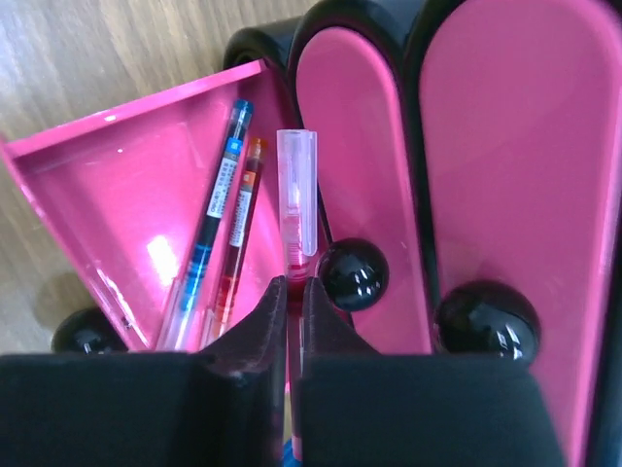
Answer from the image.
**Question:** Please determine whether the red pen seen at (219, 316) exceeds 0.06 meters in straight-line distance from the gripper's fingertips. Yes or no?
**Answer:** yes

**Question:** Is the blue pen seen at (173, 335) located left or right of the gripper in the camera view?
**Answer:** left

